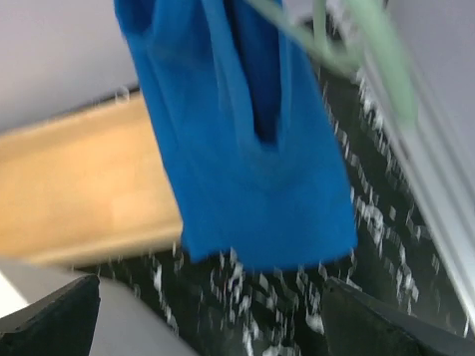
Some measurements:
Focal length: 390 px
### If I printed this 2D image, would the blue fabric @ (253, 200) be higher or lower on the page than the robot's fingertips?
higher

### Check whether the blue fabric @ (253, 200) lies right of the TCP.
yes

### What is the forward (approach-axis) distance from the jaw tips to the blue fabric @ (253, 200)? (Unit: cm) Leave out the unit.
27.1

